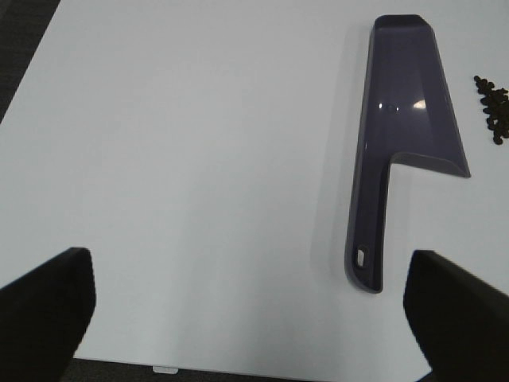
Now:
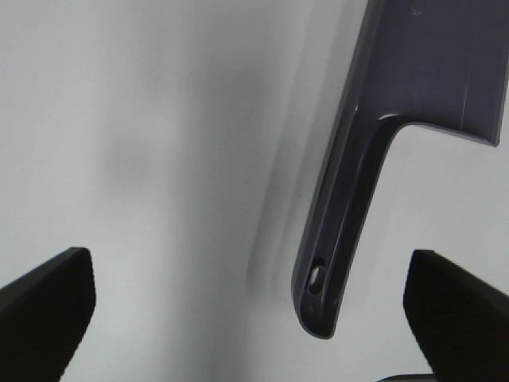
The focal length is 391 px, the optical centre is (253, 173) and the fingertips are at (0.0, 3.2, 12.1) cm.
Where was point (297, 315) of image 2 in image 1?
[352, 281]
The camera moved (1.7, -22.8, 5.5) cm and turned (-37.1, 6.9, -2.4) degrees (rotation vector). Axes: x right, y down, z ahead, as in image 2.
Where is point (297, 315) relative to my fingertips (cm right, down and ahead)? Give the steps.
Match in image 1: (352, 281)
Lens distortion: small
Corrected for the turn = (352, 281) rotated by (37.1, -6.9, 2.4) degrees = (305, 21)
Parallax in y = 21 − 315 = -294 px
Pixels from centre = 21 − 173 = -152 px
Depth = (focal length × move down − pixels from centre × move ahead) / parallax = (391 × (-22.8) − (-152) × 5.5) / (-294) = (-8914.8 − (-836)) / (-294) = -8078.8 / (-294) = 27.5 cm
Right of the camera = (x − centre x) × depth / focal length = (297 − 253) × 27.5 / 391 = 3.1 cm
Down from the camera = (y − centre y) × depth / focal length = (315 − 173) × 27.5 / 391 = 10.0 cm
From the fingertips = (right, down, depth) − fingertips = (3.1, 10.0, 27.5) − (0.0, 3.2, 12.1) = (3.1, 6.8, 15.4) cm
Is that point where the fingertips would close? no
